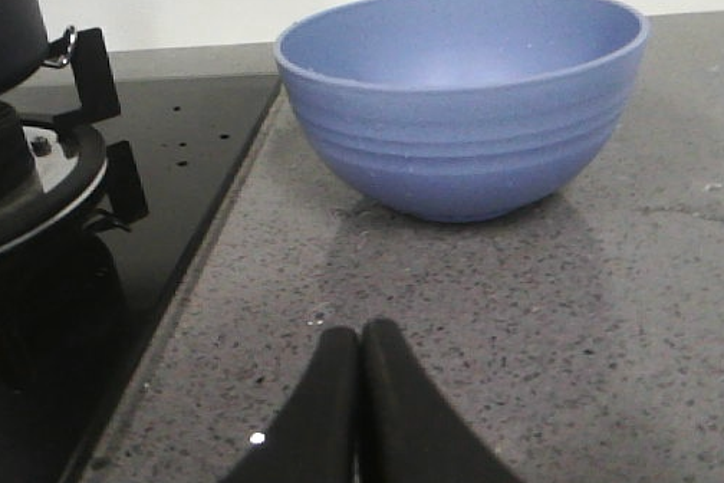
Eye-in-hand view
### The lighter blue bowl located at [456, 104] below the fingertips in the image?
no

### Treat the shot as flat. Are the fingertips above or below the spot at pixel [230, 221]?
below

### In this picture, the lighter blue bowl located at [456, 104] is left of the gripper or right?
right

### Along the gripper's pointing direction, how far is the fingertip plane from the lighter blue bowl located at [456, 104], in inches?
4.8

